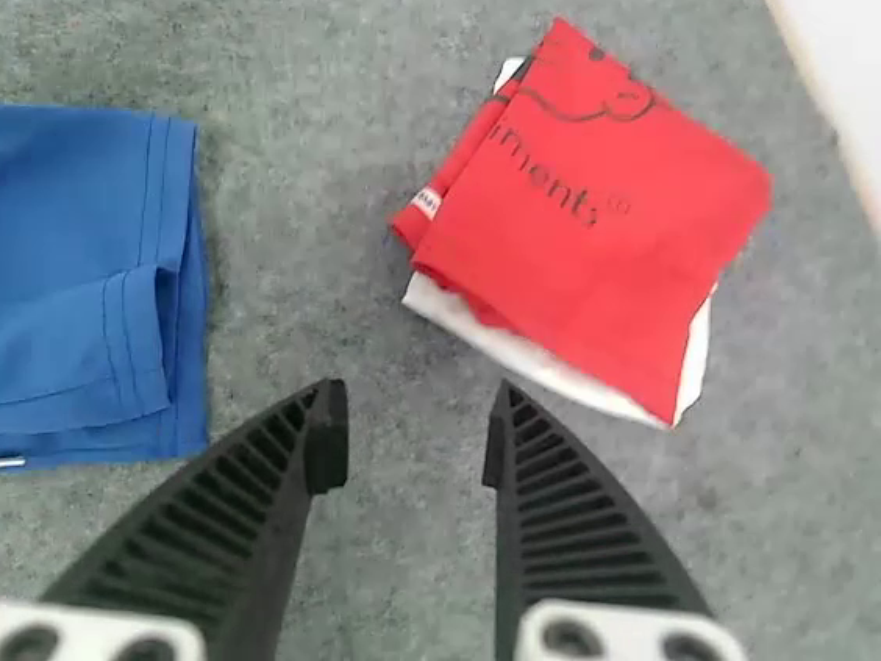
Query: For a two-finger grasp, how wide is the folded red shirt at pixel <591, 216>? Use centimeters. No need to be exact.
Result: Something like 15 cm.
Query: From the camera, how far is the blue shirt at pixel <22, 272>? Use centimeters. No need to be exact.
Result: About 28 cm from the camera.
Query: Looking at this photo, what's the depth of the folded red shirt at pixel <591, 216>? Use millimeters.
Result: The folded red shirt at pixel <591, 216> sits about 356 mm away.
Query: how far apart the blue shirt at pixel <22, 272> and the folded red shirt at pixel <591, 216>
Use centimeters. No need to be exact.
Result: Around 26 cm.
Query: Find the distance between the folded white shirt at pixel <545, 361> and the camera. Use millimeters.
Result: I'd estimate 343 mm.
